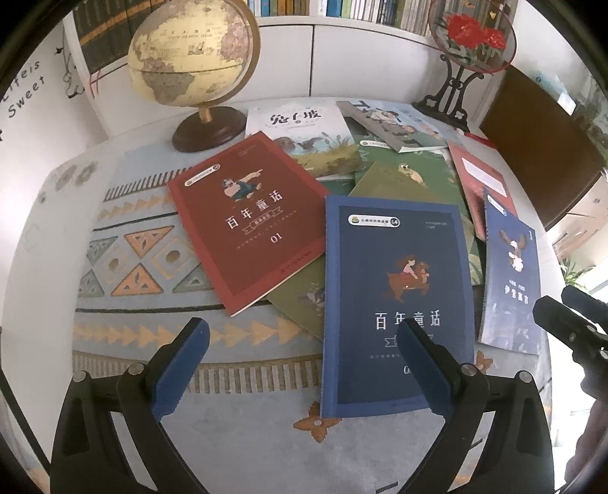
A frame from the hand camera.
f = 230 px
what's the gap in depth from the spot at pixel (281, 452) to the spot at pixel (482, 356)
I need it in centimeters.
3.9 cm.

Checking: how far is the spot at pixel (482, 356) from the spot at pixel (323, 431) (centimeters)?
20.5 cm.

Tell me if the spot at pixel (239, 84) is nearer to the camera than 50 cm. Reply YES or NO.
YES.

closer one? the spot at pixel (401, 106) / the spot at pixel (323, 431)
The spot at pixel (323, 431).

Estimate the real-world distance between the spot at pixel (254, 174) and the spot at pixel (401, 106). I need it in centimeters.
37.8 cm.

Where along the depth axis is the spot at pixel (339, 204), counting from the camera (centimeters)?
24.6 cm.

